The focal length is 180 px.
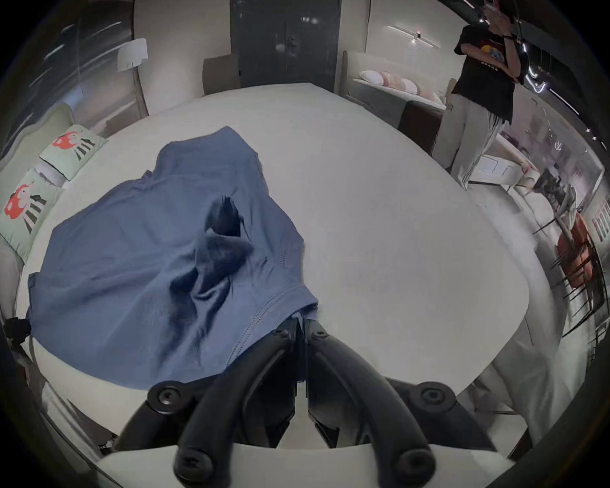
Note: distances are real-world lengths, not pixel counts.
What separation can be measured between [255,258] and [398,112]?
1865 millimetres

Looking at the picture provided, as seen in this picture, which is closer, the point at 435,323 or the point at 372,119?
the point at 435,323

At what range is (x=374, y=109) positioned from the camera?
1.577 metres

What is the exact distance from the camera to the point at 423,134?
1.068 metres

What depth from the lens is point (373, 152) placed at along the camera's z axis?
0.985 feet

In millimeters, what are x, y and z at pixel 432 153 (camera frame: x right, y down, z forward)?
(870, -620, 960)

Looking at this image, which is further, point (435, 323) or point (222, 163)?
point (222, 163)

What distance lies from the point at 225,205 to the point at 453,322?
26.0cm

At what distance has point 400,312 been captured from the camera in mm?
141

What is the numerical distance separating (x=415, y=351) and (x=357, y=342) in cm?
5.5

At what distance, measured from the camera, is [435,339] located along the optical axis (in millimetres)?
125

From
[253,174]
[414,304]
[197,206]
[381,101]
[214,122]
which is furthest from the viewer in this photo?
[381,101]

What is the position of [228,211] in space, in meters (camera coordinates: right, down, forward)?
(-0.078, -0.033, 0.174)

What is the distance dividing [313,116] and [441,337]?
0.514 meters

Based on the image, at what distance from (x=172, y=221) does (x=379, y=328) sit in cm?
22.5

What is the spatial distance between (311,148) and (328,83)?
285.1 cm

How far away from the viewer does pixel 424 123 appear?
1.023 metres

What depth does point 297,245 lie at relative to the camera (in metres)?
0.171

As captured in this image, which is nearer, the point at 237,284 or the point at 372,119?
the point at 237,284

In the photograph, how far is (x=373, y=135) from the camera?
13.81 inches

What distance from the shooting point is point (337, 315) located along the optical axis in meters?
0.139

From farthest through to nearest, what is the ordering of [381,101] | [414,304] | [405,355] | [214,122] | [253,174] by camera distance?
[381,101] → [214,122] → [253,174] → [414,304] → [405,355]

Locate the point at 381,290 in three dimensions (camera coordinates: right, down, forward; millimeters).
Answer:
(68, 42, 153)
